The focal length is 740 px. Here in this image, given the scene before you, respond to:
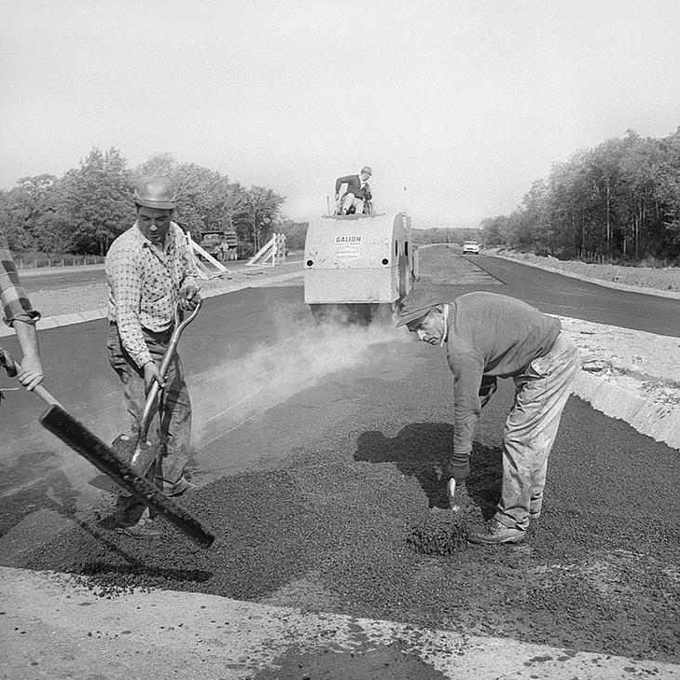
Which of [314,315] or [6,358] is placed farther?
[314,315]

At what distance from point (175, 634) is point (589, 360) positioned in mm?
6883

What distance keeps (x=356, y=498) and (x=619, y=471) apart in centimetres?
192

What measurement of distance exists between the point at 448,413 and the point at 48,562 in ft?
13.5

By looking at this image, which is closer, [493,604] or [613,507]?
[493,604]

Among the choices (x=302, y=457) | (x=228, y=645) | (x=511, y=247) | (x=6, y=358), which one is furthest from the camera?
(x=511, y=247)

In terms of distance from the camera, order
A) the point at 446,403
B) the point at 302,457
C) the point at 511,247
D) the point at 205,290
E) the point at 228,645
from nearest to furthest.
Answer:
the point at 228,645 → the point at 302,457 → the point at 446,403 → the point at 205,290 → the point at 511,247

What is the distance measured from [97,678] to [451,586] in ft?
5.37

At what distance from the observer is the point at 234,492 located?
4764 mm

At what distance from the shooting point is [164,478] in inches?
177

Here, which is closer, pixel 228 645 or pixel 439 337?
pixel 228 645

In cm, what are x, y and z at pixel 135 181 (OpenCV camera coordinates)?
(-115, -89, 417)

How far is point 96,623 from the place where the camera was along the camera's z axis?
127 inches

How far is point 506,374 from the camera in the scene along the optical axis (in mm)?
4134

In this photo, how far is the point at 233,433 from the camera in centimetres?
644

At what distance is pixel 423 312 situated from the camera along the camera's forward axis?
151 inches

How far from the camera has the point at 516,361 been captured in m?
4.08

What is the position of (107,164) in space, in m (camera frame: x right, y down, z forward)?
(-15.37, -11.61, 49.02)

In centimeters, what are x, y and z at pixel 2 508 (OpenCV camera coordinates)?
(-210, 105, 464)

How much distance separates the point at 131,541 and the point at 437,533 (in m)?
1.66

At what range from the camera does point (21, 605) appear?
11.1ft

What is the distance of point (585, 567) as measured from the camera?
3.74m

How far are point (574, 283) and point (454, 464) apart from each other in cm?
2550
